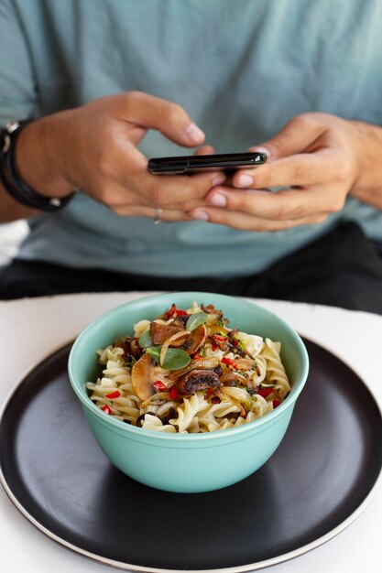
please estimate depth for the black smartphone
[1] 17.3 inches
[2] 27.0 inches
[3] 66.0 inches
[4] 42.3 inches

[4] 42.3 inches

Tell me the actual length of the black smartphone.
[1] 5.5 inches
[2] 21.7 inches
[3] 10.9 inches
[4] 2.8 inches

[1] 5.5 inches

